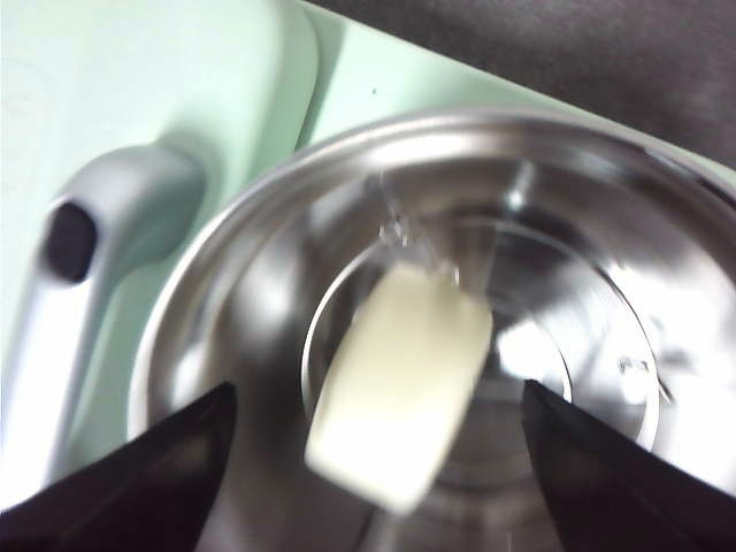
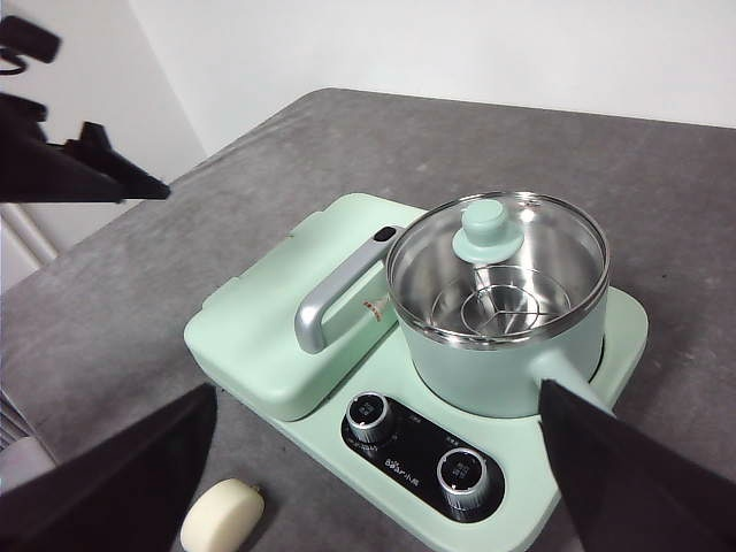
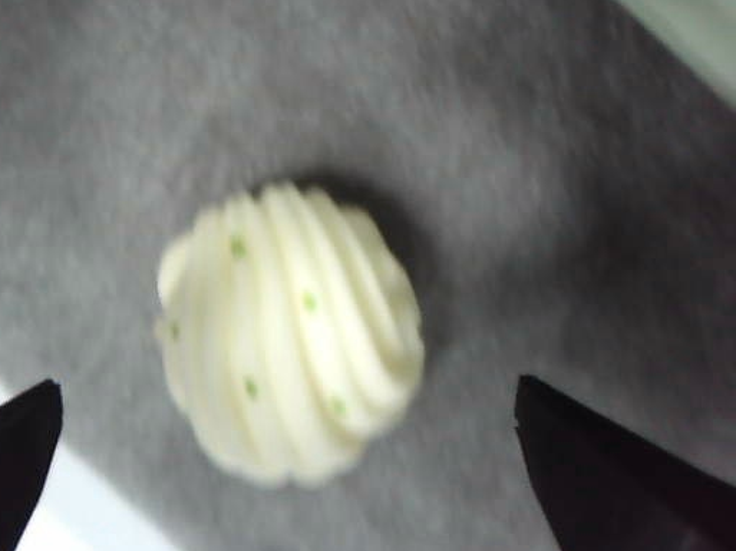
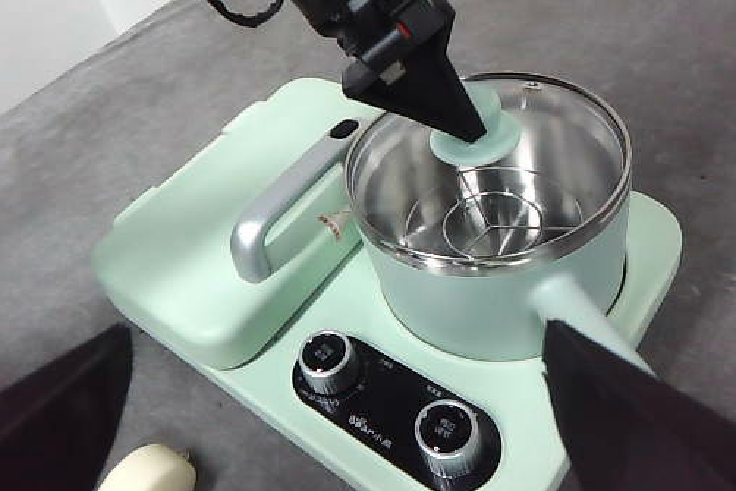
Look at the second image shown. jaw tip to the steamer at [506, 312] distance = 28 cm
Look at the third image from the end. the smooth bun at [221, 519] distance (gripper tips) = 33 cm
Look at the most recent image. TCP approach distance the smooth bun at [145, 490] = 20 cm
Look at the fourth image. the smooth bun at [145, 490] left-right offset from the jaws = 11 cm to the left
